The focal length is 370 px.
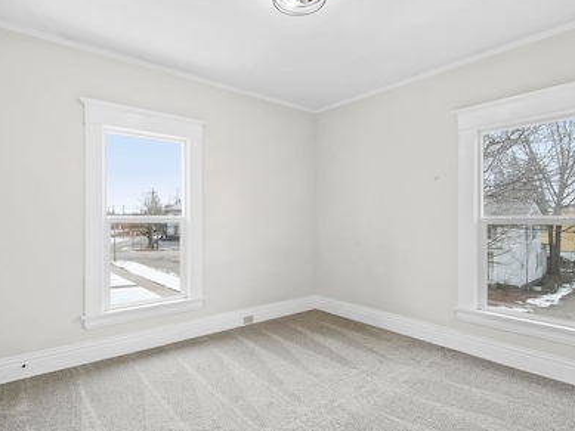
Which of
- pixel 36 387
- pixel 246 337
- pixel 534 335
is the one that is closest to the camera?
pixel 36 387

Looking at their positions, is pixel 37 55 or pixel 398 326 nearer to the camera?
pixel 37 55

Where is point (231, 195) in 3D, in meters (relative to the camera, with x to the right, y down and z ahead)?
(-0.62, -0.20, 3.92)

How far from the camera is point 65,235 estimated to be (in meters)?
2.80

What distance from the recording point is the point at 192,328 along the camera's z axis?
3.53 m

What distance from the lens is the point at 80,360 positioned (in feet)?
9.26

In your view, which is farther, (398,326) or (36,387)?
(398,326)

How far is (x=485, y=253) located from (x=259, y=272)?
2.26 metres

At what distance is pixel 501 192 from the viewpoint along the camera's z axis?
3.21 m

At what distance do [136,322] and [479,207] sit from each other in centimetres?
320

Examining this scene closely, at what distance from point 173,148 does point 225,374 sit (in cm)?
215

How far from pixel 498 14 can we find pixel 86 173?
325 cm

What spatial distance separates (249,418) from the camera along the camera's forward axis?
7.08 feet

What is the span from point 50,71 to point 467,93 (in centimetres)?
344

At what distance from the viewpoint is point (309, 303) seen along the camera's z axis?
182 inches

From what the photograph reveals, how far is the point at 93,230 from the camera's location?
9.60 ft

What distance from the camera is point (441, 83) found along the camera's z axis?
3500 mm

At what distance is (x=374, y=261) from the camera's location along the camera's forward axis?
13.3ft

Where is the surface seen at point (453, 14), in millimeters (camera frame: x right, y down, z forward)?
(1118, -1367, 2594)

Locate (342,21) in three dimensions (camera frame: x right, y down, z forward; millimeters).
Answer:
(378, -1368, 2650)

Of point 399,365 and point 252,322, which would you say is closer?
point 399,365

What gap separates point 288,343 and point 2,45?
3.30 metres

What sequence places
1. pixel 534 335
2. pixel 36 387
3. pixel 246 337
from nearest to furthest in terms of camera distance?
pixel 36 387
pixel 534 335
pixel 246 337
